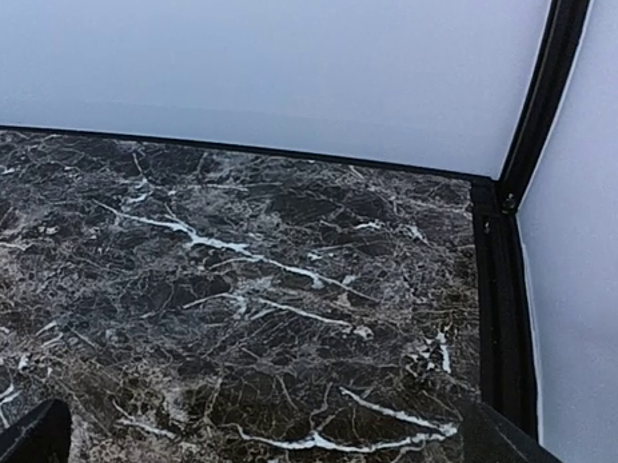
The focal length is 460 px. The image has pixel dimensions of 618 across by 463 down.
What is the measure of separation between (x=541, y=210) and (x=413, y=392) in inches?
9.60

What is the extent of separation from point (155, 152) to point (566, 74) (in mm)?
482

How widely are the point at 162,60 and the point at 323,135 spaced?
21.7cm

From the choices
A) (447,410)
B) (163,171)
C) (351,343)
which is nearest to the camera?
(447,410)

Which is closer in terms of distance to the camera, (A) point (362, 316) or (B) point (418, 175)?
(A) point (362, 316)

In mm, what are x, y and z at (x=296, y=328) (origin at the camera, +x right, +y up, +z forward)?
(-10, -83, 384)

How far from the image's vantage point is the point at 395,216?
0.475 m

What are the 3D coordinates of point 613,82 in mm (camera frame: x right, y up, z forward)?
(257, 118, 311)

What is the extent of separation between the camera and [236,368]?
0.357 m

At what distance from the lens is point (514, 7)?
0.391 metres

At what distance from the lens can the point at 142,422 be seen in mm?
320

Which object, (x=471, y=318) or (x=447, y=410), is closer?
(x=447, y=410)

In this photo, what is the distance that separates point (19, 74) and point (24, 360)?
0.435m

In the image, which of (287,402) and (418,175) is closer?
(287,402)

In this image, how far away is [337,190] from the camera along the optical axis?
1.645 feet

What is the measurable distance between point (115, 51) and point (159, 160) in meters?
0.152

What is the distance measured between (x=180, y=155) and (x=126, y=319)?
0.771 ft

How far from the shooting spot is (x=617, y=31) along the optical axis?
0.301 m

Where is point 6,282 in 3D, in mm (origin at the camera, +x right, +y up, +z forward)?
(-312, -58, 400)

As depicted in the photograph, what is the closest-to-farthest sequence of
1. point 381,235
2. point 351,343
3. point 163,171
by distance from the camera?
point 351,343, point 381,235, point 163,171

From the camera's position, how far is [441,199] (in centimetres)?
49.3

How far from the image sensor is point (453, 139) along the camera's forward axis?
51.6 cm

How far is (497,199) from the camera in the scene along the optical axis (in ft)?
1.708
